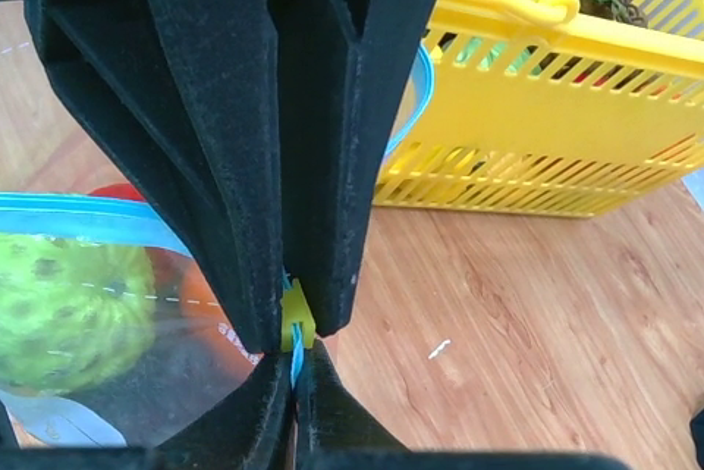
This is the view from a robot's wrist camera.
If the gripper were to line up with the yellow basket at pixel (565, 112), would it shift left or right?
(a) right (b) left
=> a
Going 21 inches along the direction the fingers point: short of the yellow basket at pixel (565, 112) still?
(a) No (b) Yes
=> a
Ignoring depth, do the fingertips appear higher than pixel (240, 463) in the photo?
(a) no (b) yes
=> b
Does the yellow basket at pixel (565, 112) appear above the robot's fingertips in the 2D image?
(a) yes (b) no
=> a
